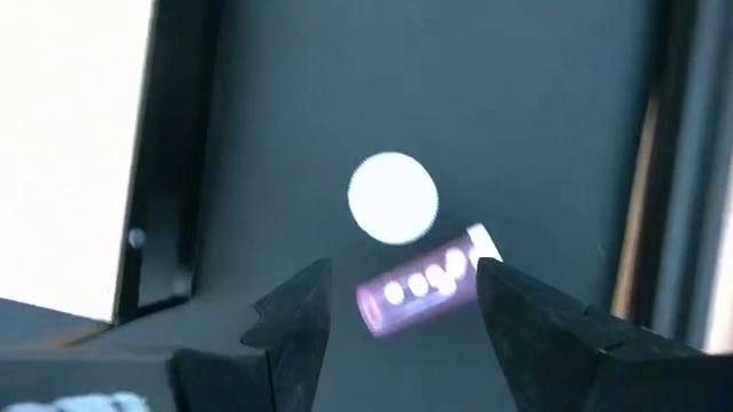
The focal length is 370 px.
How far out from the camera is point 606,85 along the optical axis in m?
0.164

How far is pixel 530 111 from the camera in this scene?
6.64 inches

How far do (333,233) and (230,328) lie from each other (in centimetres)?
12.0

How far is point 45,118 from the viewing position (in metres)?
0.155

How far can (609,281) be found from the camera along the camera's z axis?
166mm

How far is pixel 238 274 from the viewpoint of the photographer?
19.2 centimetres

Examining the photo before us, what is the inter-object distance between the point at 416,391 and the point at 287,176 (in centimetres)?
12.4

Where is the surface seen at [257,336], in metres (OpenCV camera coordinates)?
(-0.018, 0.022, 0.061)

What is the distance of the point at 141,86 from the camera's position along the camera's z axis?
14.7cm

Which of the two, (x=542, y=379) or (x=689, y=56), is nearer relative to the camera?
(x=542, y=379)

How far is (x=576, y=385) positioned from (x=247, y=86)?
18.3 cm

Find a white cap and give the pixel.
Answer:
[392, 199]

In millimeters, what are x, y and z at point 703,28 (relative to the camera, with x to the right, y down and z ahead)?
(132, -70, 145)

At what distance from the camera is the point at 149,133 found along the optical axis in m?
0.152

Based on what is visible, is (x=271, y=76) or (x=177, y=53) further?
(x=271, y=76)

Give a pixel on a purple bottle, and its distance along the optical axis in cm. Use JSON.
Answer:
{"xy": [418, 288], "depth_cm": 16.4}

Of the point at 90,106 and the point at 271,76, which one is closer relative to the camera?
the point at 90,106

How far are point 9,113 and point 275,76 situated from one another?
0.113m

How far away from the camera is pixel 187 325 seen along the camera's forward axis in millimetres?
196
